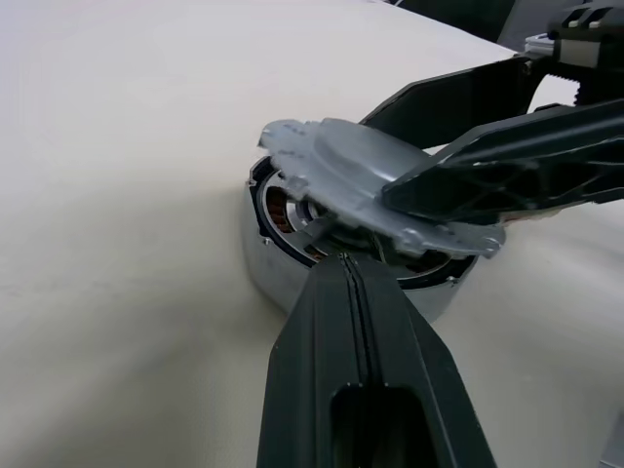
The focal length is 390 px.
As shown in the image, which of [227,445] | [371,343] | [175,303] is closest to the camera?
[371,343]

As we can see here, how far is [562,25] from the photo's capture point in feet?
0.414

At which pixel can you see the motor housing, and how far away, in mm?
(293, 253), 123 mm

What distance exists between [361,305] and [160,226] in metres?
0.114

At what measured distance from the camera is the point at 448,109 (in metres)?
0.157

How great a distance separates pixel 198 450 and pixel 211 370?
0.074 feet

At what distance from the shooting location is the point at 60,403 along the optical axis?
0.102 meters

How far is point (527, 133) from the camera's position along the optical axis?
92mm

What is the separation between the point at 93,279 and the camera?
0.434ft

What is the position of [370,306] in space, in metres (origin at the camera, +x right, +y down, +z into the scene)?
(0.011, 0.013, 0.068)

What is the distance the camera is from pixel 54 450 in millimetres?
94

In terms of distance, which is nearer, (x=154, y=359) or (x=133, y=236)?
(x=154, y=359)

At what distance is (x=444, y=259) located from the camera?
0.132m

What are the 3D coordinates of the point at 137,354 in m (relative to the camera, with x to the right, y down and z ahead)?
(-0.052, 0.036, 0.115)

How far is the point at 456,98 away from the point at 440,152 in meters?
0.065

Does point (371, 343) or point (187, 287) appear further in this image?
point (187, 287)

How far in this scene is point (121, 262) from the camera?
14.0 centimetres
